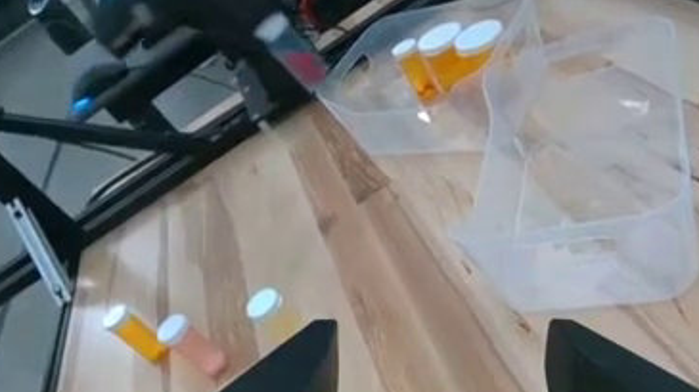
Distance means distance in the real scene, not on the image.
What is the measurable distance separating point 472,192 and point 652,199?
0.15m

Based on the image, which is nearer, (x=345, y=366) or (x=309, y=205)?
(x=345, y=366)

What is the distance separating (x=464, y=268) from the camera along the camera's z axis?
46.2 centimetres

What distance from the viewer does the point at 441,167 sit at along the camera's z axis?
572 mm

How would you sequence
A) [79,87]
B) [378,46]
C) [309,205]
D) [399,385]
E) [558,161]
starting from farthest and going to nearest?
[79,87] > [378,46] > [309,205] > [558,161] > [399,385]

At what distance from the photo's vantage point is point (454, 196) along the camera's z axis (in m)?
0.53

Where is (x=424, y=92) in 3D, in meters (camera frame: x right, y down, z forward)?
(0.077, -0.105, 0.634)

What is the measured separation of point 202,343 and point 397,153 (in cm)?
26.4

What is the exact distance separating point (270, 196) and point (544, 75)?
32.4 centimetres

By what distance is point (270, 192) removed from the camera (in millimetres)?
711

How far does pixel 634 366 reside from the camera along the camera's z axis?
79 mm

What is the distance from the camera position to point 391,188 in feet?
1.93

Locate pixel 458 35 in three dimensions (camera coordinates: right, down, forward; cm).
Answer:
(10.4, -15.1, 58.6)

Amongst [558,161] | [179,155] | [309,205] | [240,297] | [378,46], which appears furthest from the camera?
[179,155]

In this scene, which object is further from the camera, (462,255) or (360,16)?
(360,16)

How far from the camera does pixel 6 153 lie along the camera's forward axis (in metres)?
0.86

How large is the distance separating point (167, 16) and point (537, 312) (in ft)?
1.09

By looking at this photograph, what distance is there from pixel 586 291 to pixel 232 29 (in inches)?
12.21

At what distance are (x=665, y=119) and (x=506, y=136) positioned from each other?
12.1 centimetres

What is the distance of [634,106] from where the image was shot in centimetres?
49.4

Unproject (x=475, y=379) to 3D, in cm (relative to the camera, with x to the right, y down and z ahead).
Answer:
(8.1, 11.7, 38.3)

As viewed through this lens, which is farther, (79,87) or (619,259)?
(79,87)

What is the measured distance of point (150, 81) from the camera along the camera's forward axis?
1.19 meters
